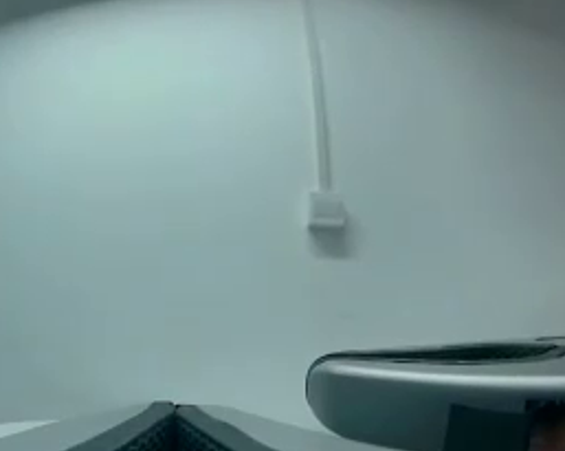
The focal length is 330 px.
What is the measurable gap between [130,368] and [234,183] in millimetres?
561

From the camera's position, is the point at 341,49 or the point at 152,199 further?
the point at 341,49

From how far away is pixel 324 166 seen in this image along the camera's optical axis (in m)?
0.906

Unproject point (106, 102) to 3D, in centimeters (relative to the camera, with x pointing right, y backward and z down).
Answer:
(-51.3, -88.4, -39.1)

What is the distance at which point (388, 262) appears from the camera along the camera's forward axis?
87.6 centimetres

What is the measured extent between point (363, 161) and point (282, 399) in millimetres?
645

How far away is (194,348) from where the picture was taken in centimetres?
77.8

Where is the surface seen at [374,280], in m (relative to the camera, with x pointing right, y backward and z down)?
(0.235, -0.863, 0.135)

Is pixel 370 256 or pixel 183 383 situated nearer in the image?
pixel 183 383

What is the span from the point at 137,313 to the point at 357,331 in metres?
0.559

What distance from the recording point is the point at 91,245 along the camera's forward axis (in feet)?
2.609

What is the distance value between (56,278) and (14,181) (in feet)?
1.187

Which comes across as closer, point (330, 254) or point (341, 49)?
point (330, 254)

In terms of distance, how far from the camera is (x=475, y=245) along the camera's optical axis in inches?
36.04

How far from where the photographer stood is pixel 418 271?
2.893 ft

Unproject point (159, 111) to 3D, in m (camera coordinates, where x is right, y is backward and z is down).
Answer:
(-0.340, -0.894, -0.340)

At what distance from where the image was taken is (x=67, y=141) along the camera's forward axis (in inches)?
33.31

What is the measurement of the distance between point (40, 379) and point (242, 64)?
1102mm

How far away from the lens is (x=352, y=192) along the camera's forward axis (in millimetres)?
902

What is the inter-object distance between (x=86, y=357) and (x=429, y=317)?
2.977 feet

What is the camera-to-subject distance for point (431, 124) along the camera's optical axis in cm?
97.1
